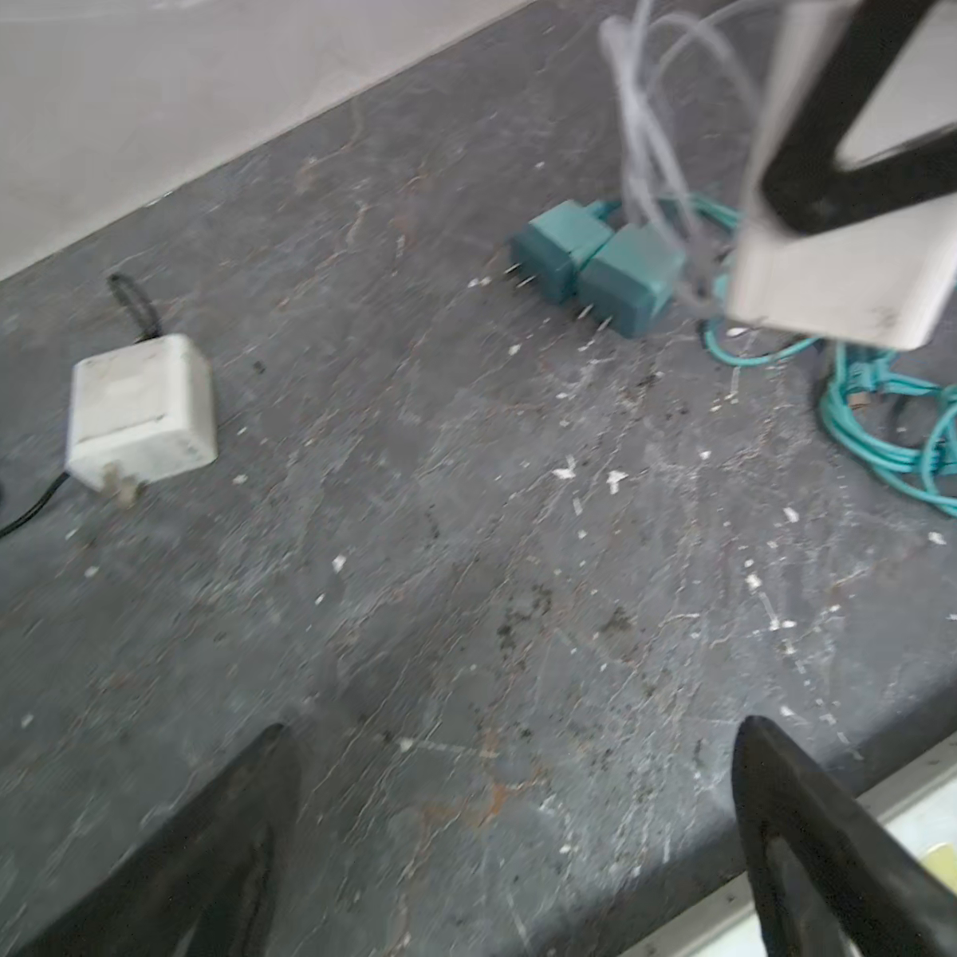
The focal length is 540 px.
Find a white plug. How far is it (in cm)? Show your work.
Location: (143, 407)
Endpoints: (133, 345), (143, 483)
Size in pixels = sqrt((143 - 133)^2 + (483 - 345)^2) = 138 px
Real size ≈ 6.4 cm
Depth = focal length * real size / size in pixels = 540 * 6.4 / 138 = 25.0 cm
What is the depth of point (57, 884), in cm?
19.2
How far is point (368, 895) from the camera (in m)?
0.187
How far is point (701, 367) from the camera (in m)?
0.285
